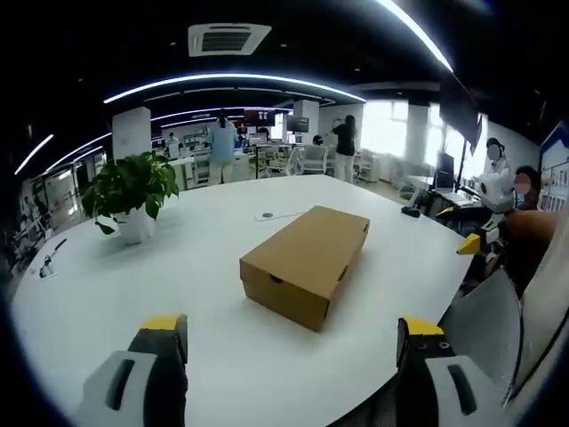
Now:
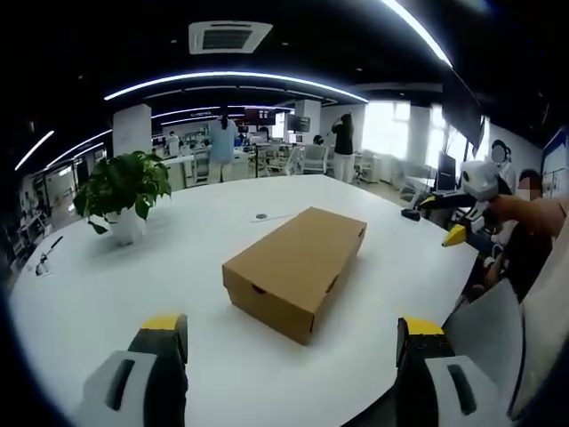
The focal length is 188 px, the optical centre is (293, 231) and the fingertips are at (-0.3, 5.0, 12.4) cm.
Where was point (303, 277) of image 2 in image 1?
[316, 268]
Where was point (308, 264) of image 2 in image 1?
[320, 257]
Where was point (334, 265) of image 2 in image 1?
[343, 257]
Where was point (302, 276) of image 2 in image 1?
[315, 267]
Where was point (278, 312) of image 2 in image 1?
[293, 302]
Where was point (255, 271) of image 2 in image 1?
[272, 263]
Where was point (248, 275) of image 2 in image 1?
[265, 267]
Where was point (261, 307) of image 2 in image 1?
[276, 298]
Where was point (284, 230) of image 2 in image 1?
[293, 227]
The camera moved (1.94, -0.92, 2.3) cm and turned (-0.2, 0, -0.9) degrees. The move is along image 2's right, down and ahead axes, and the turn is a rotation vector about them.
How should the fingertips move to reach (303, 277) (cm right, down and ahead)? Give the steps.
Same point in image 1: (316, 268)
Lens distortion: small
With the camera's turn undone = (316, 268) rotated by (0.2, 0, 0.9) degrees = (315, 268)
Shift in x = 315 - 303 = 12 px
Pixels from centre = 315 - 293 = 22 px
Depth = (focal length * move right - pixels from centre * move ahead) / shift = (188 * 1.94 - 22 * 2.3) / 12 = (364.72 - 50.6) / 12 = 314.12 / 12 = 26.2 cm
Right of the camera ~ 1.5 cm
Down from the camera ~ 6.6 cm
From the fingertips = (right, down, depth) - fingertips = (1.5, 6.6, 26.2) - (-0.3, 5.0, 12.4) = (1.8, 1.6, 13.8) cm
Between the fingers? no
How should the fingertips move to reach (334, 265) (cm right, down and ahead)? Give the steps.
Same point in image 1: (343, 257)
Lens distortion: small
With the camera's turn undone = (343, 257) rotated by (0.2, 0, 0.9) degrees = (343, 257)
Shift in x = 343 - 334 = 9 px, too small to triangulate
Depth by eye ~ 28.4 cm
Right of the camera ~ 6.4 cm
Down from the camera ~ 5.2 cm
From the fingertips = (right, down, depth) - fingertips = (6.4, 5.2, 28.4) - (-0.3, 5.0, 12.4) = (6.7, 0.2, 16.0) cm
Between the fingers? no
